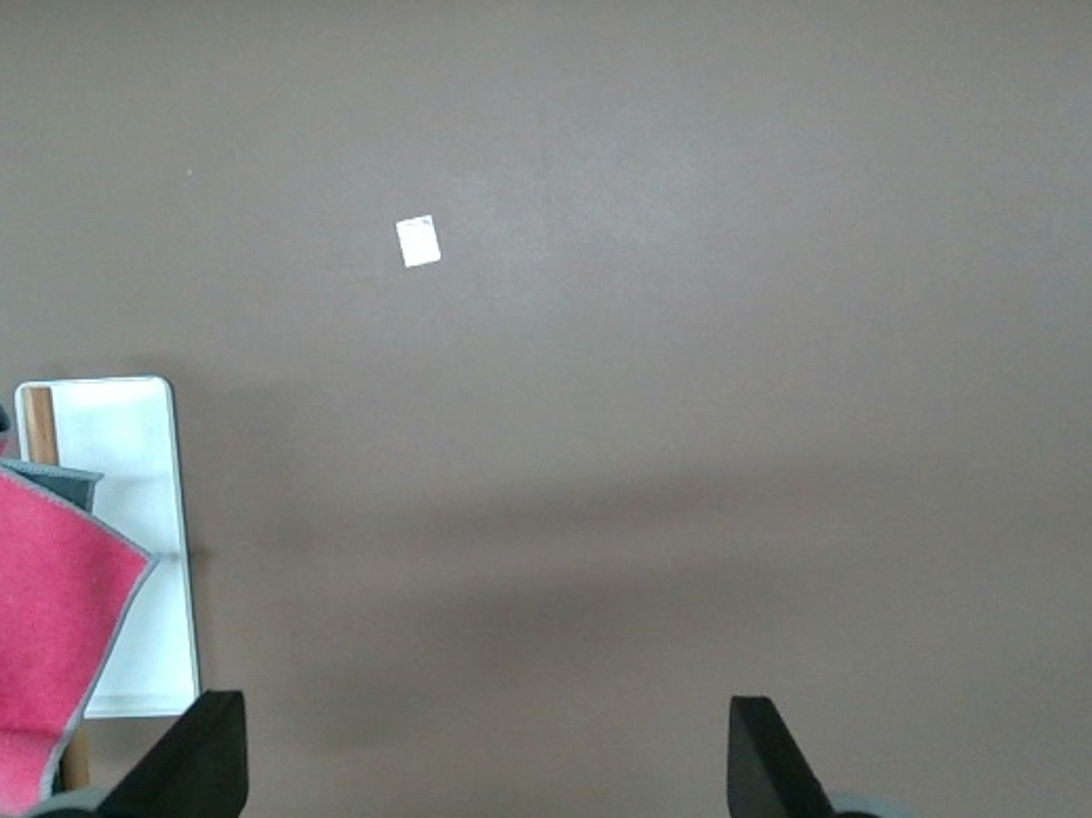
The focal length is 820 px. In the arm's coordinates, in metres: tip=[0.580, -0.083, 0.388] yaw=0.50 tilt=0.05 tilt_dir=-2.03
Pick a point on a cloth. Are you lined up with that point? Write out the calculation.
Cloth: pixel (13, 591)
Going straight down, the gripper lands at: (550, 425)
Error right in the picture: about -0.296 m
Error up in the picture: about -0.068 m
Picture right, in the arm's axes = (cos(yaw), sin(yaw)) = (cos(0.50), sin(0.50)) = (0.878, 0.479)
Picture up, in the arm's axes = (-sin(yaw), cos(yaw)) = (-0.479, 0.878)
Move = error right * picture right + error up * picture up = -0.296 * (0.878, 0.479) + (-0.068) * (-0.479, 0.878) = (-0.227, -0.201) m
Goal = tip + move = (0.580, -0.083) + (-0.227, -0.201) = (0.353, -0.284) m
Length of the move = sqrt((-0.227)^2 + (-0.201)^2) = 0.303 m
Lined up (within 0.02 m)? 0.303 >= 0.02, so no
